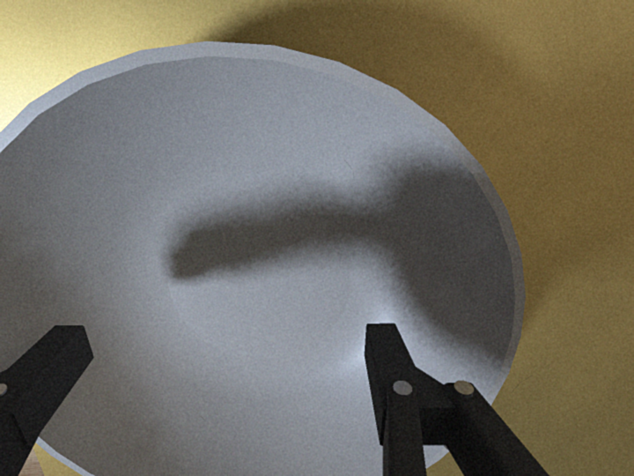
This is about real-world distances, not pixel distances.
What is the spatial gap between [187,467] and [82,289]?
0.084m

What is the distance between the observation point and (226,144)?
127 millimetres

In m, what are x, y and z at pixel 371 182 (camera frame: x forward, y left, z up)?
(0.131, -0.018, 0.019)

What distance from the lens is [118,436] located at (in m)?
0.153

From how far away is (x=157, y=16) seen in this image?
12.2cm

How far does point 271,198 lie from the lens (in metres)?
0.143

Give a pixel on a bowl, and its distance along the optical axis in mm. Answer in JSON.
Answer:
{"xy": [245, 259], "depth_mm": 153}

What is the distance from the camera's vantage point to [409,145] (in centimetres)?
10.8

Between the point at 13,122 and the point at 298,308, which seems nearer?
the point at 13,122

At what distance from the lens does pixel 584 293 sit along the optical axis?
0.169m

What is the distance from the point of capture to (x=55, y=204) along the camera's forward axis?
0.120 meters

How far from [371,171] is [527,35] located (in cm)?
6.7

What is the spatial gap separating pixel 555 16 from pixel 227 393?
0.617ft

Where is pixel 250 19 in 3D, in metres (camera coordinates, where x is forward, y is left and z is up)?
(0.123, 0.021, 0.069)

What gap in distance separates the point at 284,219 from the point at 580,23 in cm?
11.7

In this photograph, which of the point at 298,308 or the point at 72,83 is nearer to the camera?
the point at 72,83

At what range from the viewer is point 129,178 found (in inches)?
5.04

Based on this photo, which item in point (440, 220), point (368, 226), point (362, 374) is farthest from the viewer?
point (362, 374)
